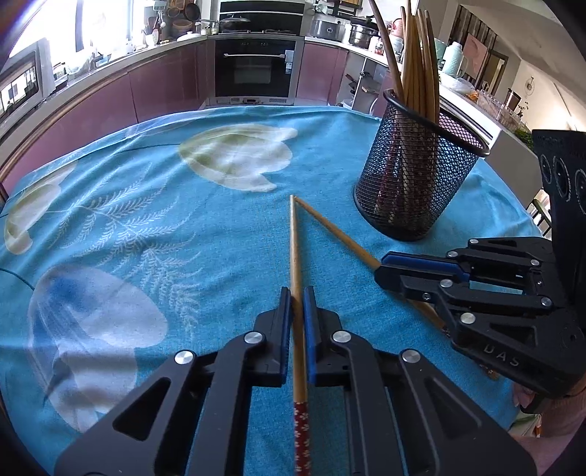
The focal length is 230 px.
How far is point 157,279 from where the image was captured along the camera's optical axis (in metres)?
0.12

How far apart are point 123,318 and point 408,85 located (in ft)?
0.86

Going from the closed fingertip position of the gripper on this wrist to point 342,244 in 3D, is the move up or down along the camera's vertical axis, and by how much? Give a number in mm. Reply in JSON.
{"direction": "up", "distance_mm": 29}

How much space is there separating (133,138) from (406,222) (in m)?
0.31

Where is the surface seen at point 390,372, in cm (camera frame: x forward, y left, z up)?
(6.5, -3.4, -4.9)

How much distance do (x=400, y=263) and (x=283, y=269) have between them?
0.07 m

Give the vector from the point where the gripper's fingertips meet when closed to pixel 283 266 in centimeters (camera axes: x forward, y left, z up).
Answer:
(1.4, 0.7, 1.6)

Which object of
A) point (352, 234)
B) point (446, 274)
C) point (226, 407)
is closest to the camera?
point (226, 407)

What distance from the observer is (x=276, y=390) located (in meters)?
0.10

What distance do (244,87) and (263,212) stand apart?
89.93 inches

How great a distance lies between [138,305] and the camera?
11.0 cm

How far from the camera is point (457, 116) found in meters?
0.55

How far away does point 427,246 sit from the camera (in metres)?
0.17

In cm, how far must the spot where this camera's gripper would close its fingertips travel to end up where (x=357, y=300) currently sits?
4.0

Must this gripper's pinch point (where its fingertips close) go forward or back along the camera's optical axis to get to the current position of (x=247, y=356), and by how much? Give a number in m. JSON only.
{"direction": "back", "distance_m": 0.059}

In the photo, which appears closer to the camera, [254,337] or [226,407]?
[226,407]

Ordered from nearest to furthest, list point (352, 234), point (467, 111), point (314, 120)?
point (352, 234)
point (314, 120)
point (467, 111)

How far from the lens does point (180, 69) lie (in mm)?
1078

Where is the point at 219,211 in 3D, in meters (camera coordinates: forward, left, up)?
(0.163, 0.057, 0.019)

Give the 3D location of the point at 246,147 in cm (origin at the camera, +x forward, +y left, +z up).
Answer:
(21.9, 5.1, 9.3)

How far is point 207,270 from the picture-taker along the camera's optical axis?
134 millimetres

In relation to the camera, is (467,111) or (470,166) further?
(467,111)

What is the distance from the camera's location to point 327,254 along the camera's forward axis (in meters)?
0.15

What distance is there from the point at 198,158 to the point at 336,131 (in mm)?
174

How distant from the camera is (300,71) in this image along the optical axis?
176.1 centimetres

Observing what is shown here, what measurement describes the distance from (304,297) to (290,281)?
0.092 ft
